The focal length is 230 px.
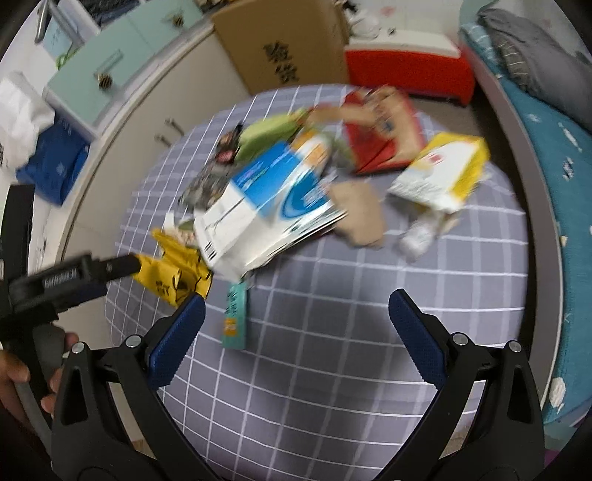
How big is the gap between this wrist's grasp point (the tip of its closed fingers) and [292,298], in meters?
0.078

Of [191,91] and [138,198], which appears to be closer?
[138,198]

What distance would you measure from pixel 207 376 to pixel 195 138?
1.185 ft

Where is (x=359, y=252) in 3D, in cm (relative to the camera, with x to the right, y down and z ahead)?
(5.6, 2.2, 20.0)

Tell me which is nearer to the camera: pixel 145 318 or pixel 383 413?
pixel 383 413

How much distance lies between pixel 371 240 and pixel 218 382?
0.678ft

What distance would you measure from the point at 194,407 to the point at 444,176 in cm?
34.0

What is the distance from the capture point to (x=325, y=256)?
20.8 centimetres

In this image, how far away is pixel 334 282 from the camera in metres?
0.197

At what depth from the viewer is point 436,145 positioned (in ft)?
0.585

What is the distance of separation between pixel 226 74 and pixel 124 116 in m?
0.542

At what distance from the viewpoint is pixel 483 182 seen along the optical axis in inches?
7.25

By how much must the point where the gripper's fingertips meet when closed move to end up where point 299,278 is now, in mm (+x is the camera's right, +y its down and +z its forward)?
(1, 10, 78)

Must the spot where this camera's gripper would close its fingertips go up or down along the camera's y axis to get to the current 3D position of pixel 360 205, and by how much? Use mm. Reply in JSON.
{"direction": "up", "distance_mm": 56}

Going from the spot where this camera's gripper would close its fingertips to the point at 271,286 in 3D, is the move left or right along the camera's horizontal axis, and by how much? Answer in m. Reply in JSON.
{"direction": "left", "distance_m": 0.026}

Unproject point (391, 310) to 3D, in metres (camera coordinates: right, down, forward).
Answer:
(0.050, 0.044, 0.109)

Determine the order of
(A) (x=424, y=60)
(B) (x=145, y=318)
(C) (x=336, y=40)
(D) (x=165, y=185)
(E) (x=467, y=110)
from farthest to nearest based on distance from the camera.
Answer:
(E) (x=467, y=110) → (A) (x=424, y=60) → (C) (x=336, y=40) → (D) (x=165, y=185) → (B) (x=145, y=318)

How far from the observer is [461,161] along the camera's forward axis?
0.151 m

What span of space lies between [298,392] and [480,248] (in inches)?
8.41

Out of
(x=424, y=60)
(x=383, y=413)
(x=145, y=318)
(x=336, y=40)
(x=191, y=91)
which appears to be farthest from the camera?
(x=424, y=60)

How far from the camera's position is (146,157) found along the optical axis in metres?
0.563

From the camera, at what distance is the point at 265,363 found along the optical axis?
0.183m

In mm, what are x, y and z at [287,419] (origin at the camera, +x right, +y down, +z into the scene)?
(-9, 175, 154)

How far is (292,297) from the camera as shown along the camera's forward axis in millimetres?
202

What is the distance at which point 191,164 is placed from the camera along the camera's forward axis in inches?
12.74

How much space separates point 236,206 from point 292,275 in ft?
0.268

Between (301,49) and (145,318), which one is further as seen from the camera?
(301,49)
